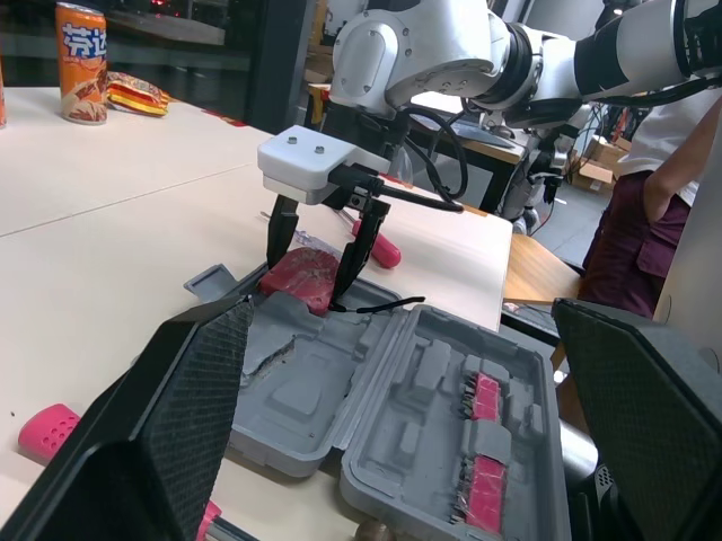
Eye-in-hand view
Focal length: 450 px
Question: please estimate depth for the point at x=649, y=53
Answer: about 315 millimeters

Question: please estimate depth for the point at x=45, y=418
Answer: about 201 millimeters

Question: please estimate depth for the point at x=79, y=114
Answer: about 576 millimeters

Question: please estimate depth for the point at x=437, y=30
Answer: about 273 millimeters

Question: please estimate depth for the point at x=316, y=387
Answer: about 274 millimeters

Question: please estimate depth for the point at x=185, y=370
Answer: about 66 millimeters

